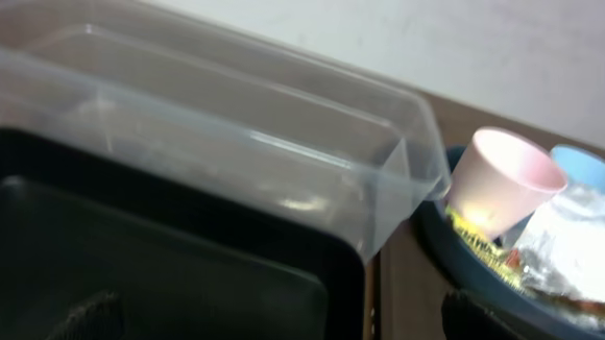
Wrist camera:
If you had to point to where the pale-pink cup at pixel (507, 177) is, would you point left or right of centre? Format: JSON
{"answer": "right"}
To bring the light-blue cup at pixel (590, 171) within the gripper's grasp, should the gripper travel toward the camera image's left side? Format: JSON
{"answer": "no"}
